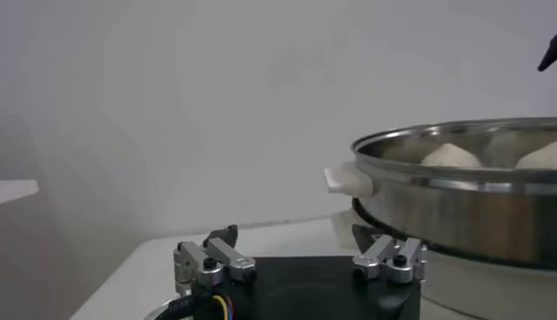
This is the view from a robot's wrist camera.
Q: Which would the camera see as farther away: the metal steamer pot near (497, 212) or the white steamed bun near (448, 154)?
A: the white steamed bun
